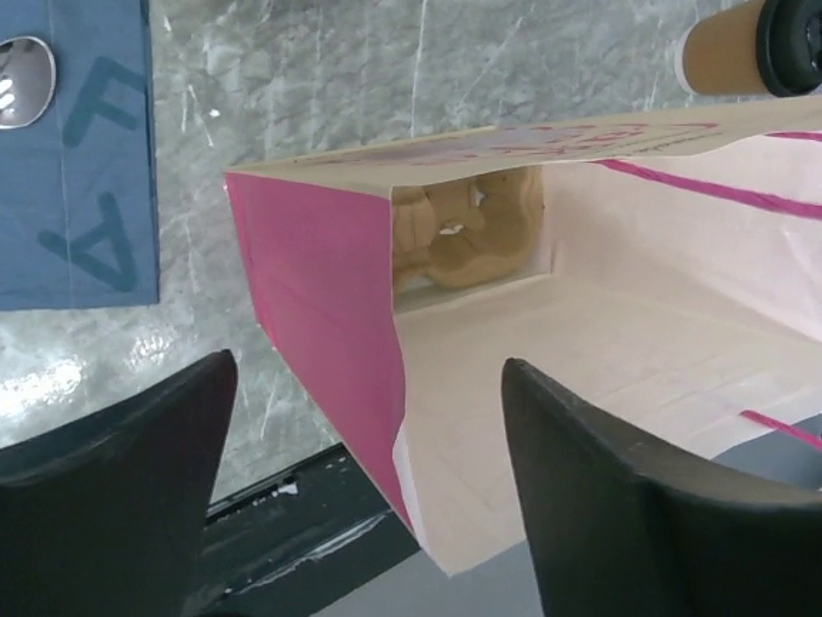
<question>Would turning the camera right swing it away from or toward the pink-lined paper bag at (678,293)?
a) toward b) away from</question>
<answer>a</answer>
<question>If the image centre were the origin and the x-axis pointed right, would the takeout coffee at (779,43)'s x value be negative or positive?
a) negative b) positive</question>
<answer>b</answer>
